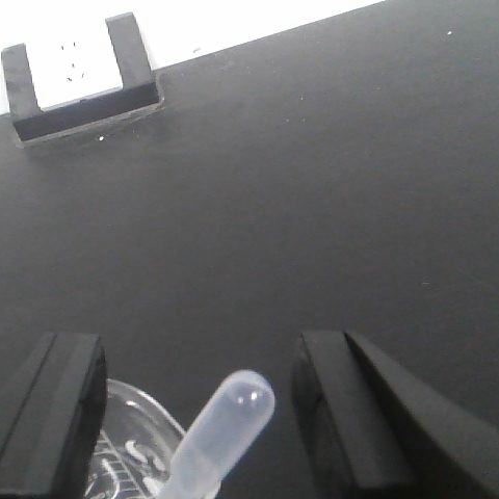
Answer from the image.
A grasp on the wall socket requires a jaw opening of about 3.4 inches.
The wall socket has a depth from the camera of 20.4 inches.
